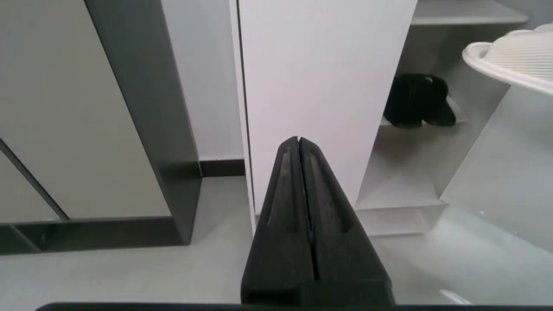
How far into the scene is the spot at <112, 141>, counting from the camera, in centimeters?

52.9 centimeters

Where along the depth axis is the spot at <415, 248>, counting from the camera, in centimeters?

80.2 centimeters

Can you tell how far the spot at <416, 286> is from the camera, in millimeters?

734 millimeters

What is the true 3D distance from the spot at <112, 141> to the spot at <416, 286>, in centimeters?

78.1 centimeters

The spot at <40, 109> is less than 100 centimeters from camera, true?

Yep

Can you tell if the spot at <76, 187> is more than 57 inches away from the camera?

Nope

